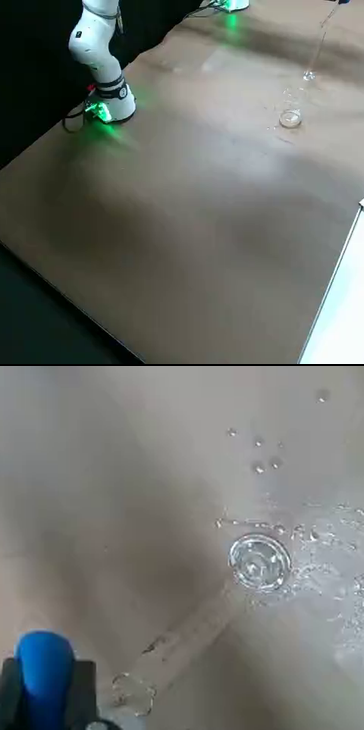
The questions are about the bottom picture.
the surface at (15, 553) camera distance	27.6 inches
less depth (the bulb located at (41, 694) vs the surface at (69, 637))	the bulb located at (41, 694)
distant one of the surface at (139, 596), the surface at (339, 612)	the surface at (139, 596)
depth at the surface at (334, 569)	20.2 inches
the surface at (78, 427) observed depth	22.9 inches
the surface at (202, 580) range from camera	22.9 inches
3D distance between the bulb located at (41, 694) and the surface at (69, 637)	23.1 inches
